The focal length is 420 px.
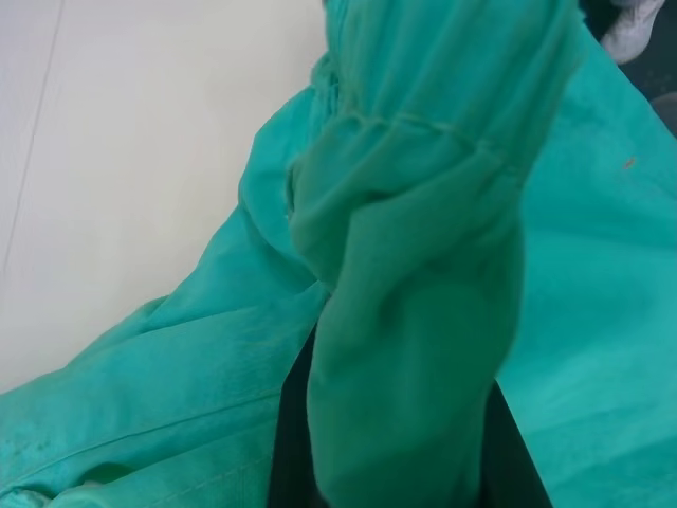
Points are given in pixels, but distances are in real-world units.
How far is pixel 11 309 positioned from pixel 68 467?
0.185 metres

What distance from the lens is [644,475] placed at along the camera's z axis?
0.105 metres

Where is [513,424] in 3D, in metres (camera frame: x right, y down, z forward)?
(0.028, 0.027, 0.067)

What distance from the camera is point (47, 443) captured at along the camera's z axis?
106 millimetres

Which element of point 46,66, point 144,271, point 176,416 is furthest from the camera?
point 46,66

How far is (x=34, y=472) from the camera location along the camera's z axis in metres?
0.106

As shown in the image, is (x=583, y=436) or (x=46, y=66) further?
(x=46, y=66)

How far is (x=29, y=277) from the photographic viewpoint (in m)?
0.248

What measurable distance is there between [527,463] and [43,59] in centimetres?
43.7

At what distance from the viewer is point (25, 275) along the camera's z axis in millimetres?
249

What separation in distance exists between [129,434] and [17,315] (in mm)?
192

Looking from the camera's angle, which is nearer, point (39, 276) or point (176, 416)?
point (176, 416)

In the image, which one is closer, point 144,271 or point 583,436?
point 583,436

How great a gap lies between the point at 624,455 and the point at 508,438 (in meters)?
0.066

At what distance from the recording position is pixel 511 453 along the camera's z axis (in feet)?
0.206

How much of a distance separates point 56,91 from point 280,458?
37.1 centimetres

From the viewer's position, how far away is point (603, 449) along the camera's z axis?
106 millimetres

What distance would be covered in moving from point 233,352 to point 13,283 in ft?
0.745

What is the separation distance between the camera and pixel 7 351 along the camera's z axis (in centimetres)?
23.1

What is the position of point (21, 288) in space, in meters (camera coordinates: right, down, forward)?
(-0.190, 0.019, 0.246)

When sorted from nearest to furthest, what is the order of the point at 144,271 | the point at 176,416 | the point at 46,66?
the point at 176,416, the point at 144,271, the point at 46,66

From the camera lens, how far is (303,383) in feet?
0.219

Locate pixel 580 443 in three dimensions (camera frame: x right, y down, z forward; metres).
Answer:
(0.061, 0.048, 0.106)
